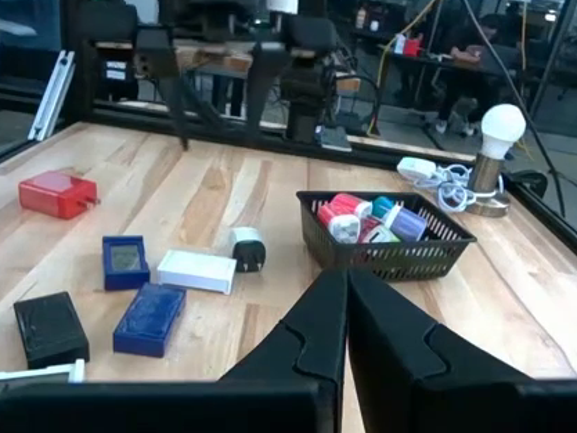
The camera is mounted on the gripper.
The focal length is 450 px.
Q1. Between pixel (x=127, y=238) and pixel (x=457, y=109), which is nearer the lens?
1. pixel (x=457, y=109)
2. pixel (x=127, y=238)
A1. 2

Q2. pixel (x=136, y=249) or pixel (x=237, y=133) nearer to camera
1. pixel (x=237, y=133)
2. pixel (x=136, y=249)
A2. 2

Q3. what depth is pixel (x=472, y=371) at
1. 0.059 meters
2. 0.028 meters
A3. 1

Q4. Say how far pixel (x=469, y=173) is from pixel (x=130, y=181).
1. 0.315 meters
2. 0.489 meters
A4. 2

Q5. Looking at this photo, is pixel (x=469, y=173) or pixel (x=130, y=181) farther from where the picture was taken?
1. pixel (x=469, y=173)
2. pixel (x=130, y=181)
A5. 1

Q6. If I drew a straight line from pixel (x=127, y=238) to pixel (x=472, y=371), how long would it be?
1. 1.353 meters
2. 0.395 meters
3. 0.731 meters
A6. 2

